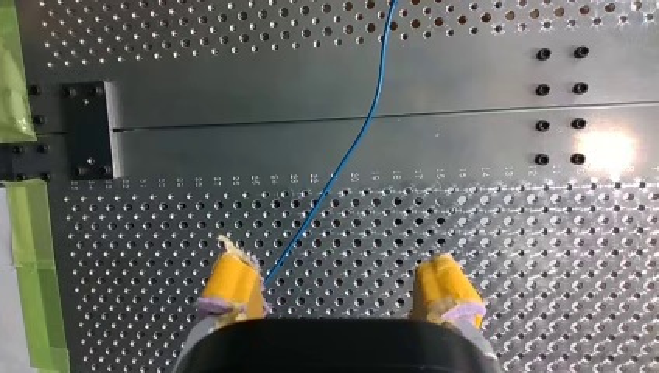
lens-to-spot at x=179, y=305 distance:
49.7 centimeters
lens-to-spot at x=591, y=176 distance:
41.1 centimeters
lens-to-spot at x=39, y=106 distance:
49.1 centimeters
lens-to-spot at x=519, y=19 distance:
40.3 centimeters
